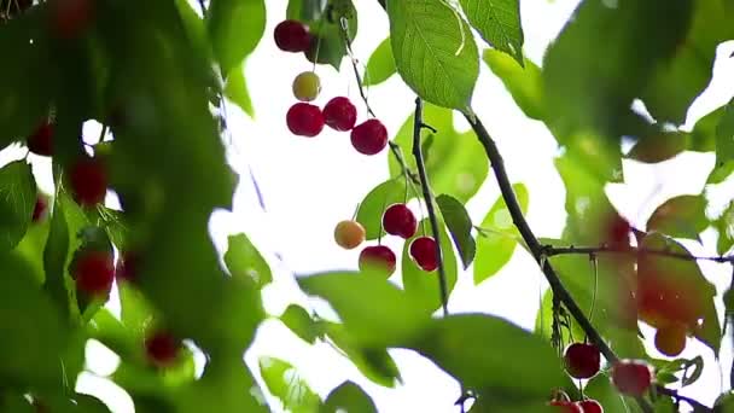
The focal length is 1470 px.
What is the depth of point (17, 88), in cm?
56.1
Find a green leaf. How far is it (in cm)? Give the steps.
Position in the image: (489, 355)
Edge pixels: (421, 333), (563, 377)
Apparent size = √((563 - 421)² + (377 - 333)²) = 149 px
Real size ≈ 5.8 cm
Distance = focal length · real size / apparent size = 1470 · 5.8 / 149 = 57.2 cm
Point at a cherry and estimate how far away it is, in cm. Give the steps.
Position in the image: (88, 181)
Edge pixels: (85, 156), (92, 205)
Apparent size = √((92 - 85)² + (205 - 156)²) = 49 px
Real size ≈ 1.9 cm
Distance = focal length · real size / apparent size = 1470 · 1.9 / 49 = 57.0 cm
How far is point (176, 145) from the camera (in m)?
0.502
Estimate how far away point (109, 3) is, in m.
0.529
